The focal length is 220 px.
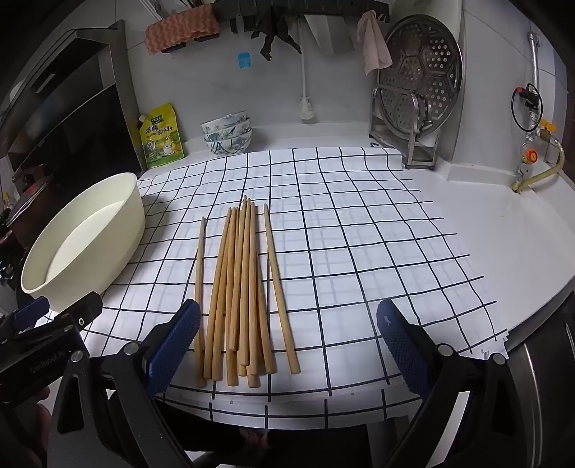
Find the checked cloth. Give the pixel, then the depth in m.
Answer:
(359, 252), 0.250 m

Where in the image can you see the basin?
[86,237]

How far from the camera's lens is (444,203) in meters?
0.31

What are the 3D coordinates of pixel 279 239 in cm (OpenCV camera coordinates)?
(-1.2, -0.7, 27.6)

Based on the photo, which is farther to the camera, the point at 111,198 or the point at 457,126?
the point at 111,198

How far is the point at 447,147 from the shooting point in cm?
35.0

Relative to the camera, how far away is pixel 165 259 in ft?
0.86

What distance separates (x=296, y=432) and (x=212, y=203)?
1.109 ft

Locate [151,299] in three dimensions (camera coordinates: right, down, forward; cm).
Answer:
(-16.0, 6.2, 21.7)

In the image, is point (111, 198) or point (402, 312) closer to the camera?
point (402, 312)

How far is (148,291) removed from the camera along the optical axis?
0.22m

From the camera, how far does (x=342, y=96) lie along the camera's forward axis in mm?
490

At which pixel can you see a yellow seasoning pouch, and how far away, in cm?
[160, 136], 50.2 cm

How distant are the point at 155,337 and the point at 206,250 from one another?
0.679ft

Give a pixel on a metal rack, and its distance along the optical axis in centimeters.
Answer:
(420, 90), 30.1 centimeters

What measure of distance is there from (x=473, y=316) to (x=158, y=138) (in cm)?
76.7

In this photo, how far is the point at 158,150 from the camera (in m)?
0.52

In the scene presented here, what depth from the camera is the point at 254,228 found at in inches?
11.21

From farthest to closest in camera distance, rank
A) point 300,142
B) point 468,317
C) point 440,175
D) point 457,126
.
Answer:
point 300,142
point 440,175
point 457,126
point 468,317

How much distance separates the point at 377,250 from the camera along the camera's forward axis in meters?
0.25

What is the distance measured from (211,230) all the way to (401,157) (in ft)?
1.26
